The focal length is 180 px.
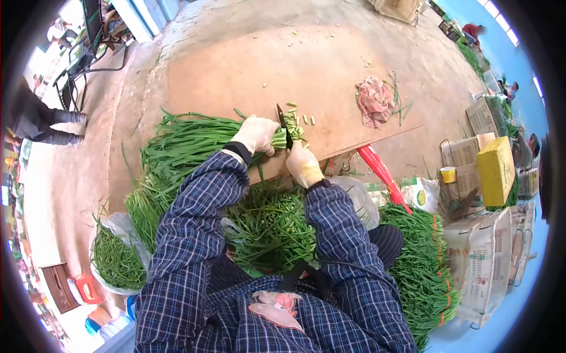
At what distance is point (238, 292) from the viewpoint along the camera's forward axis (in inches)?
15.44

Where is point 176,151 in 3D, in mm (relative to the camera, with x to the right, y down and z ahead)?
(-285, -76, 449)

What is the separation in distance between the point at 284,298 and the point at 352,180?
50.1 cm

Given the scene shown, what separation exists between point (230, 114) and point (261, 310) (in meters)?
0.508

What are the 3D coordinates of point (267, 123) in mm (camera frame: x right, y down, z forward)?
(-25, -139, 442)

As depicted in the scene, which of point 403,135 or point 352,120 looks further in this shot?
point 403,135

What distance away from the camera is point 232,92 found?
52.7 centimetres

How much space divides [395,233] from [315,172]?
28.9cm

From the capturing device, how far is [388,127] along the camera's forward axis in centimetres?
52.2

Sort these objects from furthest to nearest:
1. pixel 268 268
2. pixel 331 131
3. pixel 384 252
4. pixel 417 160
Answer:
1. pixel 417 160
2. pixel 268 268
3. pixel 331 131
4. pixel 384 252

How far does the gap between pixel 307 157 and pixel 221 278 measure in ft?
1.261

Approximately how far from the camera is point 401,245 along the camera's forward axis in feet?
1.262

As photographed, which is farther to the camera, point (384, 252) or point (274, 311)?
point (384, 252)

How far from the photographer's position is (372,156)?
0.523 m

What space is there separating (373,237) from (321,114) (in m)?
0.392

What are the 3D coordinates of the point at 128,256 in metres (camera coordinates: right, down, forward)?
(-0.794, 0.416, 0.645)

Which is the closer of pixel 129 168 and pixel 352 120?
pixel 352 120

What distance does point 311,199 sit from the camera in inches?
14.28

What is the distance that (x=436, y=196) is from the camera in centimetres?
91.0

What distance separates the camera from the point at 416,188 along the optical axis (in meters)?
0.914

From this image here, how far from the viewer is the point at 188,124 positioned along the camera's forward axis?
18.87 inches

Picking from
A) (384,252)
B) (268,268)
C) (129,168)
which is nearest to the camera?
(384,252)

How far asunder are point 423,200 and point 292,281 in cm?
109.0
